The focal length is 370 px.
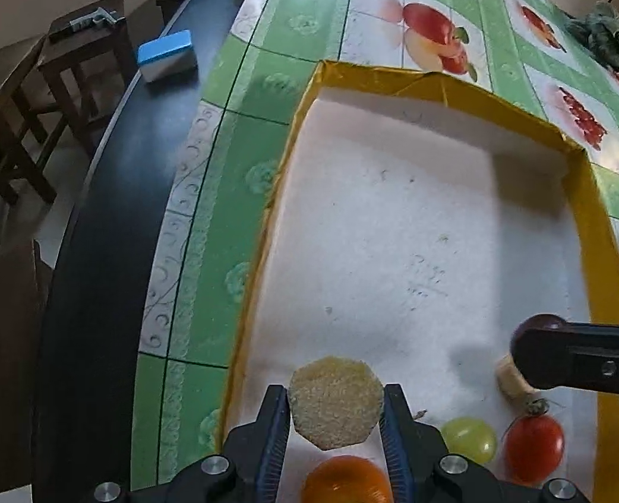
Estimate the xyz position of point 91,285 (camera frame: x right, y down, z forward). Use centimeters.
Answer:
(-11.2, 1.4, 16.4)

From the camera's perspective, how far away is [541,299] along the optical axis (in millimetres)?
184

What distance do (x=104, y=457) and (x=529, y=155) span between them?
30.3 centimetres

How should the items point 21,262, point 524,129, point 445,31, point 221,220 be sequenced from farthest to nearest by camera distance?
point 21,262 > point 445,31 > point 524,129 > point 221,220

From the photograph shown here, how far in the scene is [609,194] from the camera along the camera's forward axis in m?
0.243

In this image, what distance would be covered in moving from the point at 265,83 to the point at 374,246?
120 mm

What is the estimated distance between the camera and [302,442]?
0.138m

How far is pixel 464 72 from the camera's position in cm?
26.3

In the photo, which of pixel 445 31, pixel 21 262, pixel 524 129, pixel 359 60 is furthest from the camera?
pixel 21 262

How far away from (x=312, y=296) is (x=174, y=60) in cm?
19.4

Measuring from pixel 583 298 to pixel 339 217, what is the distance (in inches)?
6.12

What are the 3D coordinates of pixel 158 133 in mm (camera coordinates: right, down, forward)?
(-94, -76, 207)

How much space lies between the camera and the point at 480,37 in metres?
0.288

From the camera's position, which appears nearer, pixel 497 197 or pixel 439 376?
pixel 439 376

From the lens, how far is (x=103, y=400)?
140mm

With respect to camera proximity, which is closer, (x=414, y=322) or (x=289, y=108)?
(x=414, y=322)

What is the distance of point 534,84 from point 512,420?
32.7 cm

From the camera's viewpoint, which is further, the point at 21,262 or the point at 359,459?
the point at 21,262

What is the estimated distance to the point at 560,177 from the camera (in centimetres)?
21.1

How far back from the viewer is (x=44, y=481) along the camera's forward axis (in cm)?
11.8

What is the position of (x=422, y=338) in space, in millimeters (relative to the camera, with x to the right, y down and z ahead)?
(54, 41, 165)

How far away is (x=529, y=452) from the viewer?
12.6 centimetres

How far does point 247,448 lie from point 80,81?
1.482m
